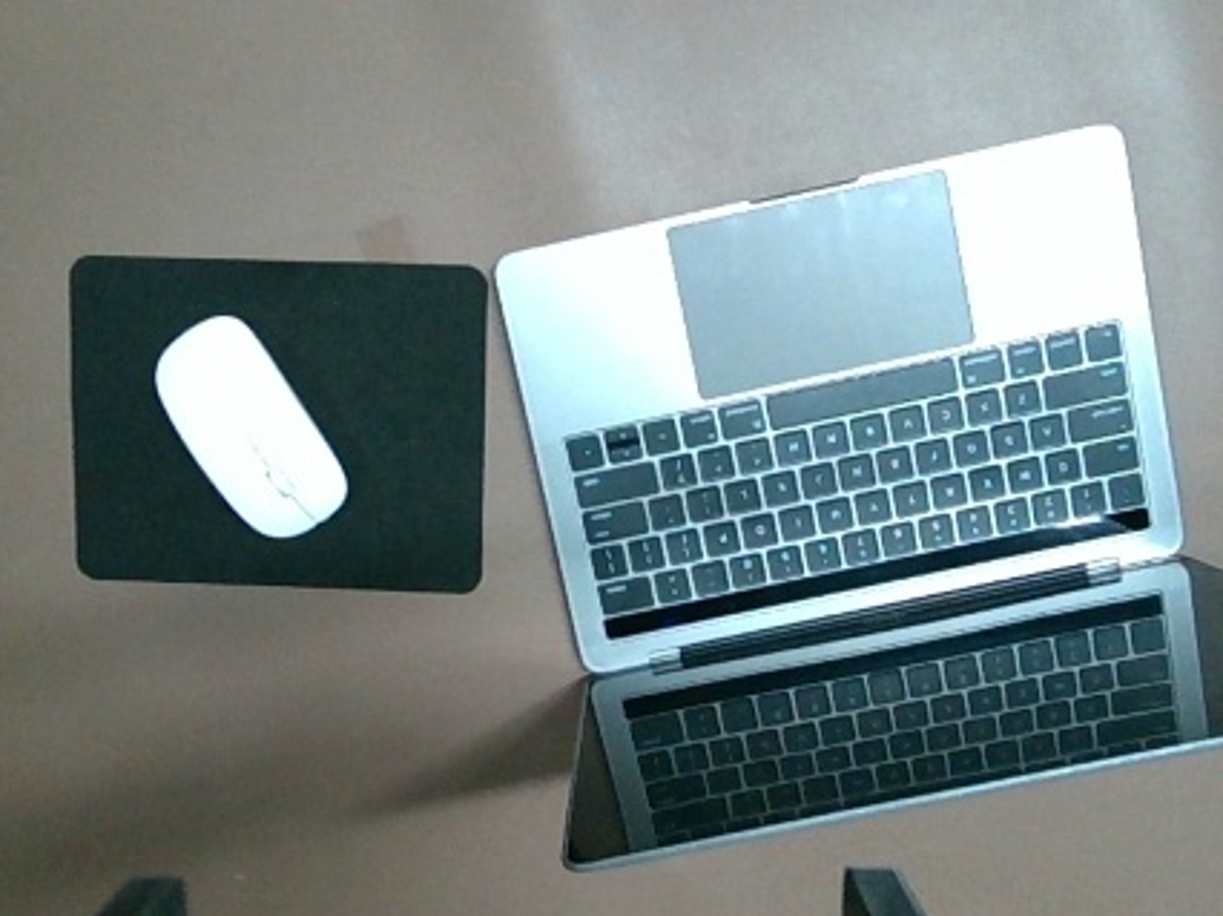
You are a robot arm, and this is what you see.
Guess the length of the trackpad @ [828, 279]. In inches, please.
5.2
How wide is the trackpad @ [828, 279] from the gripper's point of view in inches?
3.2
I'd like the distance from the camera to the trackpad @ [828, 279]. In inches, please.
20.9
